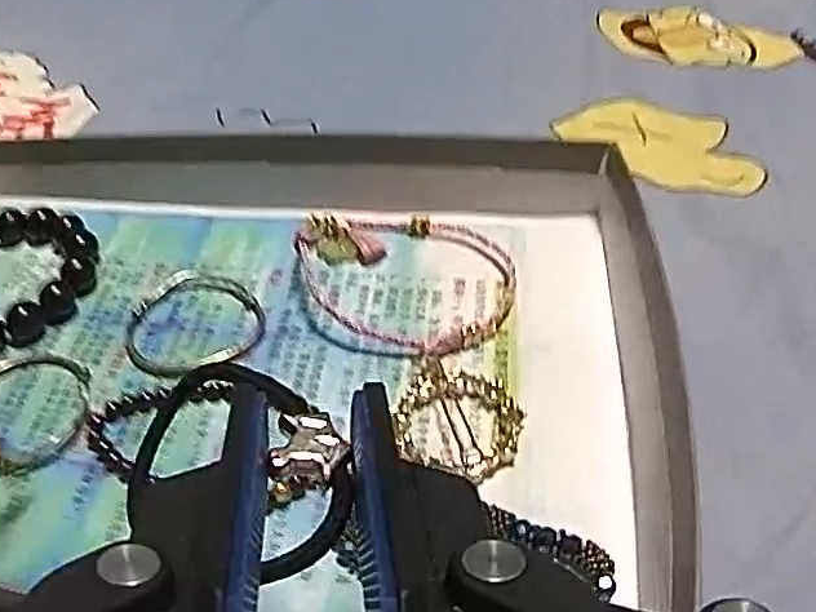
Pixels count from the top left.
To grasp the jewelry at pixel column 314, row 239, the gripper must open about 8 centimetres.
